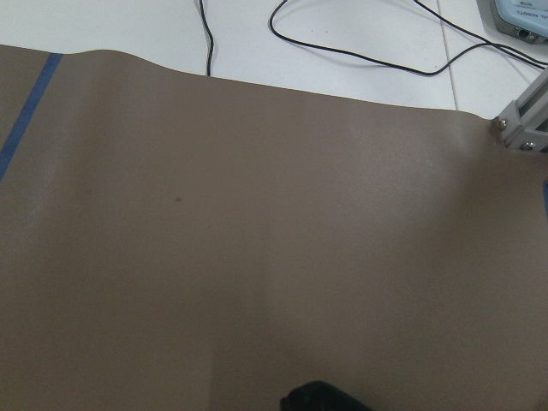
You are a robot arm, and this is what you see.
How far back from the lens is the point at (x=428, y=134), in cm?
Answer:
The camera sees the point at (x=428, y=134) at a depth of 33cm.
How far back from the lens is the point at (x=222, y=221), in cm?
Answer:
The camera sees the point at (x=222, y=221) at a depth of 27cm.
How far back from the lens is the point at (x=154, y=348), in cm?
Answer:
The camera sees the point at (x=154, y=348) at a depth of 23cm.
How far back from the lens is the point at (x=33, y=324), in cm?
Answer:
The camera sees the point at (x=33, y=324) at a depth of 22cm.
How far back from the lens is the point at (x=54, y=25), in cm?
Answer:
The camera sees the point at (x=54, y=25) at a depth of 47cm.
